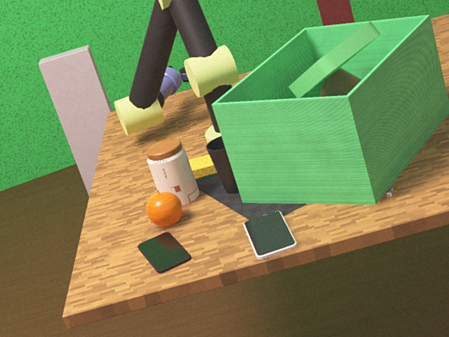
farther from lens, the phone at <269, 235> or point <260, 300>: Point <260, 300>.
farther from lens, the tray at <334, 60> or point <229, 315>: Point <229, 315>.
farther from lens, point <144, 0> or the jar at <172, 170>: Point <144, 0>.
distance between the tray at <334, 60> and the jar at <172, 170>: 0.4 m.
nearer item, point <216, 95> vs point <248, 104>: Point <248, 104>.
